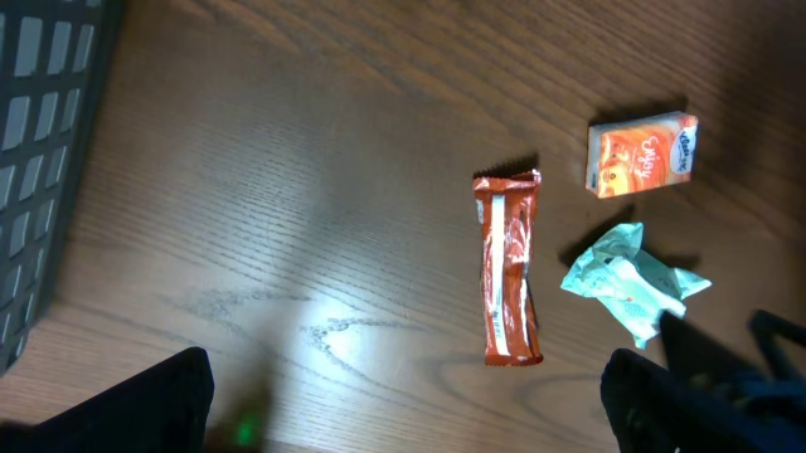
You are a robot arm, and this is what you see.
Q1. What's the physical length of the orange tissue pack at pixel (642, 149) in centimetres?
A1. 7.6 cm

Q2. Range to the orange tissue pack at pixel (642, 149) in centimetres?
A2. 29.4 cm

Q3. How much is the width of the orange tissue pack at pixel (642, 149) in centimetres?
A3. 5.2 cm

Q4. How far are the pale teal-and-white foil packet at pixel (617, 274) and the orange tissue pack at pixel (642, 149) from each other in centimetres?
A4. 9.7 cm

